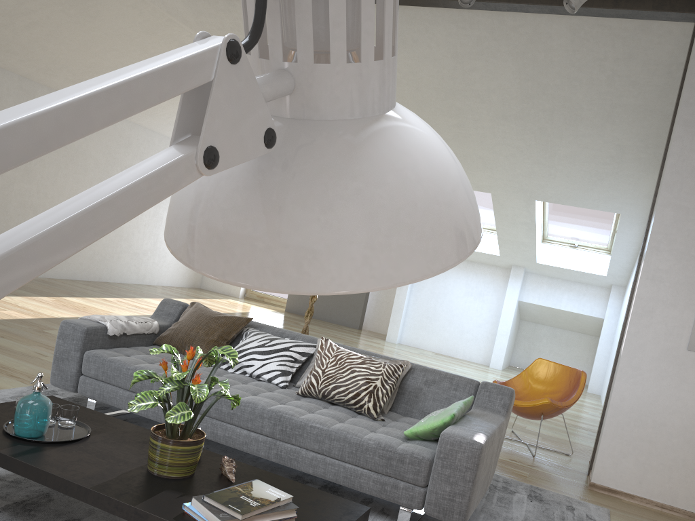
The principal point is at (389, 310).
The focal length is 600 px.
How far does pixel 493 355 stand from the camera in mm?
9874

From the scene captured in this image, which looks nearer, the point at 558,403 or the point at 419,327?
the point at 558,403

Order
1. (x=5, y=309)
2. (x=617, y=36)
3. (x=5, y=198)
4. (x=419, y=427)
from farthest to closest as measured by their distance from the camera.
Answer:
(x=5, y=198) → (x=5, y=309) → (x=617, y=36) → (x=419, y=427)

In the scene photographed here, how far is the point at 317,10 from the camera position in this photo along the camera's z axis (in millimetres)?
247

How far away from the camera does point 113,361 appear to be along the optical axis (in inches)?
132

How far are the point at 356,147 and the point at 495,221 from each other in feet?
28.2

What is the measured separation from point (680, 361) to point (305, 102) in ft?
14.2

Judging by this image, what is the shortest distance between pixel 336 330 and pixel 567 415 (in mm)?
4770

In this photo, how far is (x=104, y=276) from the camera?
10401 mm

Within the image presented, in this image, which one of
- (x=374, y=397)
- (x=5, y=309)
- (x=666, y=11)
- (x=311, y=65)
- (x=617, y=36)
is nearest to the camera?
(x=311, y=65)

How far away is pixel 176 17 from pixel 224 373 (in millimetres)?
4926

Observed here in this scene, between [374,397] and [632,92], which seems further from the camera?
[632,92]

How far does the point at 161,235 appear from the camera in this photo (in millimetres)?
11466

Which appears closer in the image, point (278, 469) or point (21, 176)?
point (278, 469)

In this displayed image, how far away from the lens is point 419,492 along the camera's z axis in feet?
9.13

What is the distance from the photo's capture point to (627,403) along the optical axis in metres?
4.16

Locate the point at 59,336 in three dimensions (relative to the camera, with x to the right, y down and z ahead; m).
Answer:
(-1.91, 0.15, 3.48)

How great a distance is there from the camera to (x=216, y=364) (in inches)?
88.5

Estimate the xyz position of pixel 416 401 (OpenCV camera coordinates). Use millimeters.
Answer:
(159, 532, 3531)

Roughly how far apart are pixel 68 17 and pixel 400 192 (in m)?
8.55

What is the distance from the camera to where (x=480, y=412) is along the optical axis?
3.34 metres

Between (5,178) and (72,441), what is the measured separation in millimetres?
7717

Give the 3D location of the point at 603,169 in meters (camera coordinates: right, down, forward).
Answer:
(2.39, -1.57, 6.73)
